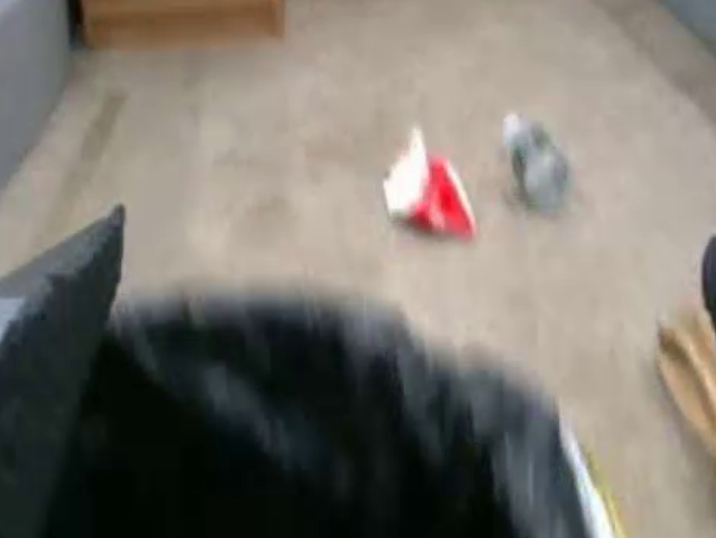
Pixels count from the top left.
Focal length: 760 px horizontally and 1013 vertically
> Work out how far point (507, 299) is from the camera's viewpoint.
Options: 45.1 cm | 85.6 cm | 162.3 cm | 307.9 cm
85.6 cm
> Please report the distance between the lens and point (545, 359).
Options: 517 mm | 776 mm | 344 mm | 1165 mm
776 mm
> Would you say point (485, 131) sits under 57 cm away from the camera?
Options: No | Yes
No
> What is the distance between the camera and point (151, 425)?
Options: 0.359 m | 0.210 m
0.359 m
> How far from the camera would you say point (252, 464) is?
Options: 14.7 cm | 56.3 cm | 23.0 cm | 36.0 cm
36.0 cm
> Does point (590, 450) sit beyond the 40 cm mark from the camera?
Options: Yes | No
Yes
